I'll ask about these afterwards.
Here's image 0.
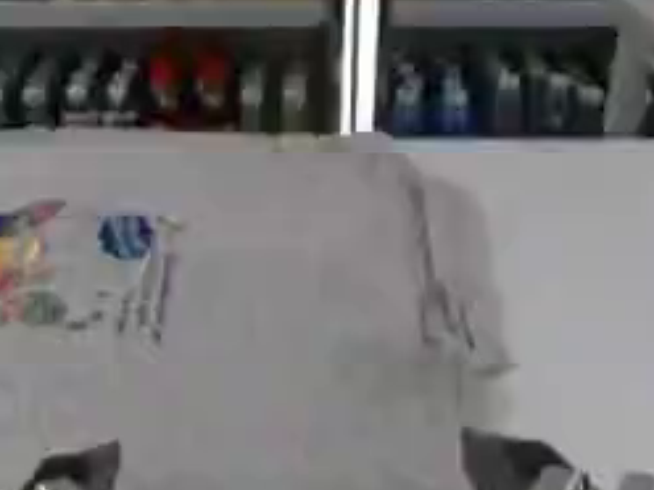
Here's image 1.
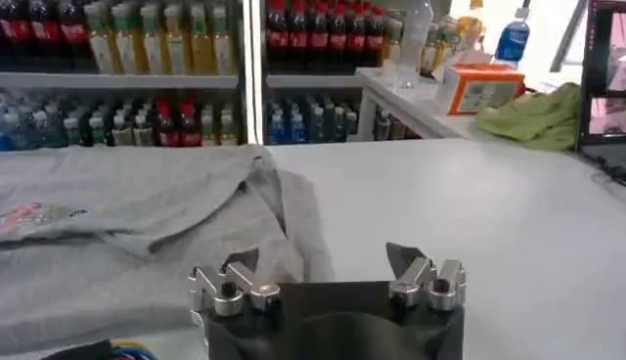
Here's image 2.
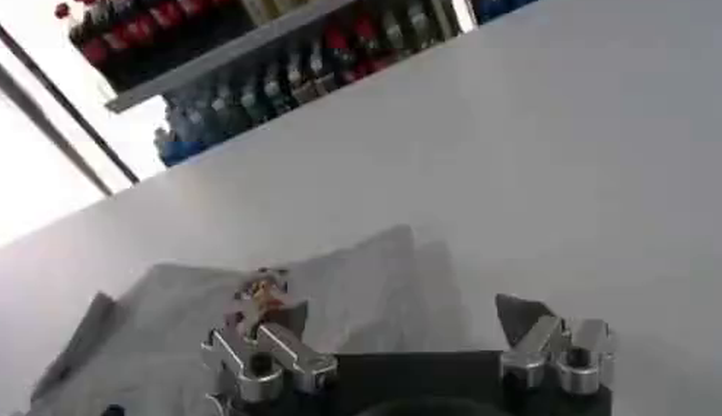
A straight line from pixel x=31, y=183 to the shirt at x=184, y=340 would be 2.38 m long.
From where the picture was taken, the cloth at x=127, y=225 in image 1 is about 0.29 m away.
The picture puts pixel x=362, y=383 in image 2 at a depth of 0.14 m.
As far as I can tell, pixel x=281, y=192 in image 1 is 0.36 m from the camera.
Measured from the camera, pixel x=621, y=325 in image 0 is 0.46 m away.
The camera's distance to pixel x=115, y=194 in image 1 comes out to 0.33 m.
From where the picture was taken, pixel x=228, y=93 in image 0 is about 1.44 m away.
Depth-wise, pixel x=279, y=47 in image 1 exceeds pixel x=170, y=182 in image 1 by 0.74 m.
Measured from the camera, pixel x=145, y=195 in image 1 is 0.34 m away.
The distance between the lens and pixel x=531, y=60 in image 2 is 0.41 m.
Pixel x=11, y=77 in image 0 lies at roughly 1.48 m from the camera.
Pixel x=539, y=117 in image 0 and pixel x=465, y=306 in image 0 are 1.05 m apart.
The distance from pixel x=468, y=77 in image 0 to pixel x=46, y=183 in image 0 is 1.05 m.
